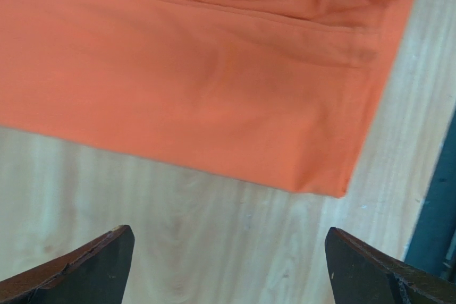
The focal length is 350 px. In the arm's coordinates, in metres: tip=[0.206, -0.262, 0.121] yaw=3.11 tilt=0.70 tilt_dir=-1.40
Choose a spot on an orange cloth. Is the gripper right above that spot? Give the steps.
Orange cloth: at (227, 88)
Where the gripper would land: (255, 192)
Gap right in the picture ≈ -0.021 m
Gap up in the picture ≈ 0.074 m
Picture right, in the arm's axes = (cos(yaw), sin(yaw)) = (cos(3.11), sin(3.11)) = (-1.000, 0.032)
Picture up, in the arm's axes = (-sin(yaw), cos(yaw)) = (-0.032, -1.000)
Move = gap right × picture right + gap up × picture up = -0.021 × (-1.000, 0.032) + 0.074 × (-0.032, -1.000) = (0.019, -0.075) m
Target = tip + move = (0.206, -0.262) + (0.019, -0.075) = (0.225, -0.337) m
Length of the move = √(0.019² + (-0.075)²) = 0.077 m
Lined up (within 0.02 m)? 0.077 ≥ 0.02, so no
